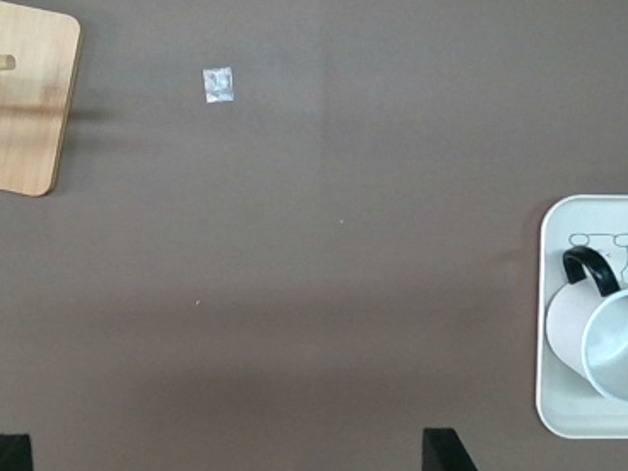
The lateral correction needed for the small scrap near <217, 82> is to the left.
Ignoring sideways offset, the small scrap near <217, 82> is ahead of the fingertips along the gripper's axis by 16.9 in.
